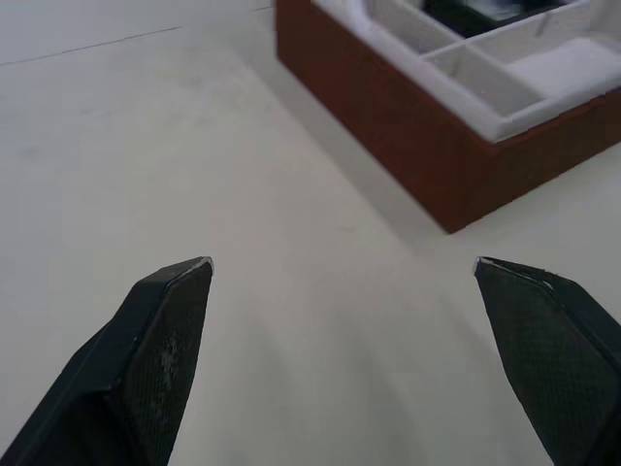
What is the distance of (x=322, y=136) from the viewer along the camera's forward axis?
21.2 cm

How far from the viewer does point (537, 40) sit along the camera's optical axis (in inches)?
9.31

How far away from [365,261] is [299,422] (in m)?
0.070

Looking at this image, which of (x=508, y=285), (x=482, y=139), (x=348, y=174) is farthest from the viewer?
(x=348, y=174)

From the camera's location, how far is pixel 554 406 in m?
0.070

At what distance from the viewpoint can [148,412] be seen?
6.3cm

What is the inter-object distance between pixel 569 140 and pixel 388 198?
0.261 ft

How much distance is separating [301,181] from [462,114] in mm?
80

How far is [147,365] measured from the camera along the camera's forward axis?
0.205ft

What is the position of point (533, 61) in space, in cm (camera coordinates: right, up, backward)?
(14.4, 10.9, -24.4)

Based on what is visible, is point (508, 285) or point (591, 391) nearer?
point (591, 391)

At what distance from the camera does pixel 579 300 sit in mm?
69

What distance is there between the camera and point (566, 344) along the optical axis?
2.60 inches

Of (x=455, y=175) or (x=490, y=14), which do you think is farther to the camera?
(x=490, y=14)

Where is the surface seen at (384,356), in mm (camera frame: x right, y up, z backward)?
(27, -45, -138)

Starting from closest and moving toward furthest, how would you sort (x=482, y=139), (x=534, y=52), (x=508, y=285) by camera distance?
(x=508, y=285)
(x=482, y=139)
(x=534, y=52)

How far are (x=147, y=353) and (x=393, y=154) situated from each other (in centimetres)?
15.4

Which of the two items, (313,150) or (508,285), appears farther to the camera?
(313,150)

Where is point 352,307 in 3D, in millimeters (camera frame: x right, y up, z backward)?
(17, -29, -150)

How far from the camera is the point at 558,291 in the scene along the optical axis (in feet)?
0.234

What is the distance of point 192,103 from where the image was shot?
22.6 centimetres

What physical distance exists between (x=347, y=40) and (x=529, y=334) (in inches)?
6.36
